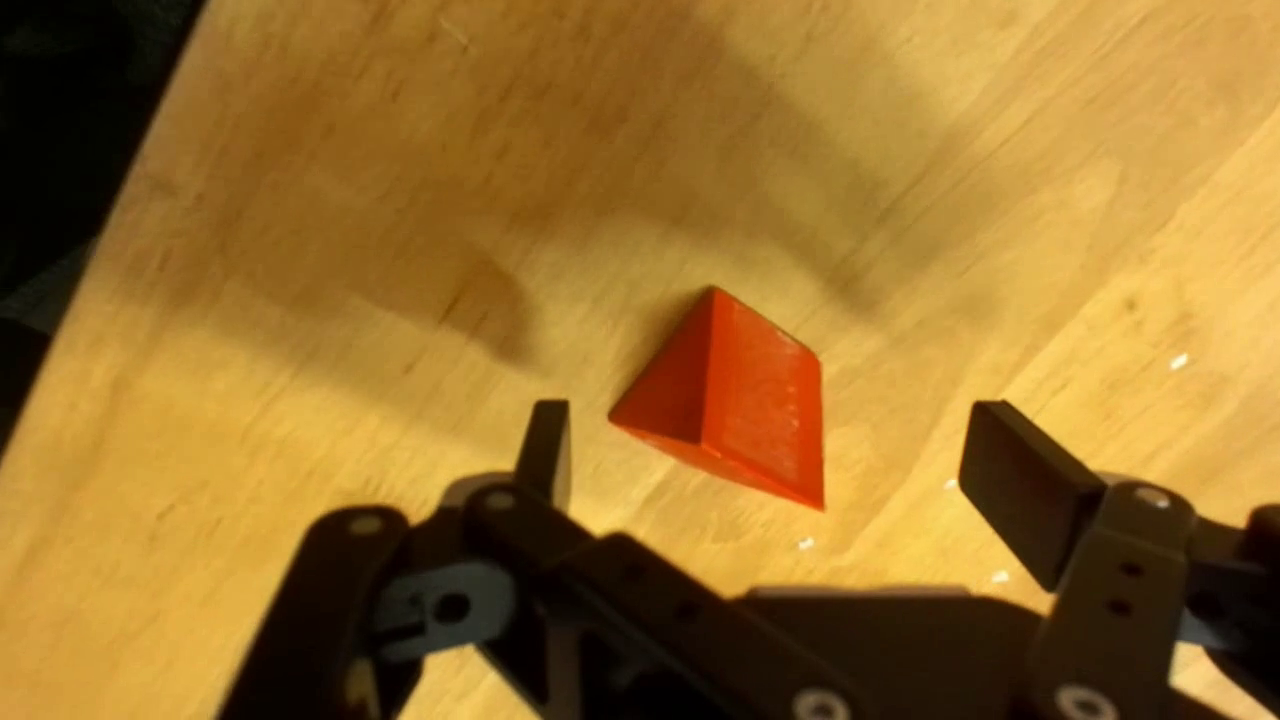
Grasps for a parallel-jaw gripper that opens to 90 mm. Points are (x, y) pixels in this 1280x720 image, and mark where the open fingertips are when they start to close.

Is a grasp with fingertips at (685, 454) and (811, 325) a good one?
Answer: Yes

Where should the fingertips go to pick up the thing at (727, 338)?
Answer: [[684, 476], [799, 294]]

